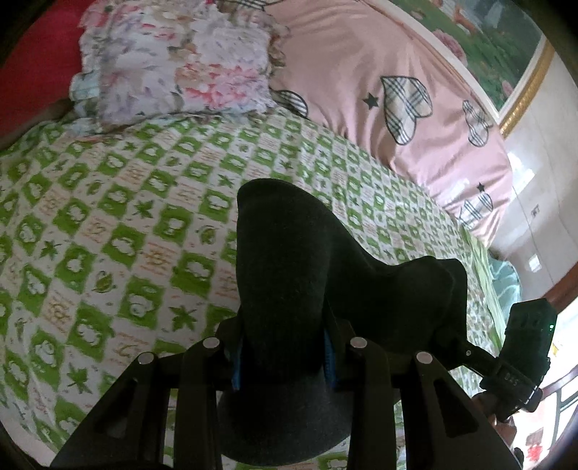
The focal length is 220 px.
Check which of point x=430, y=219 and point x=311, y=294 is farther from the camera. Point x=430, y=219.
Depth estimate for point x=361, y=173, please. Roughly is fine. ~49 cm.
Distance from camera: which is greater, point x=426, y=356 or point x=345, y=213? Point x=345, y=213.
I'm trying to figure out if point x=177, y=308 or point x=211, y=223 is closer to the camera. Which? Point x=177, y=308.
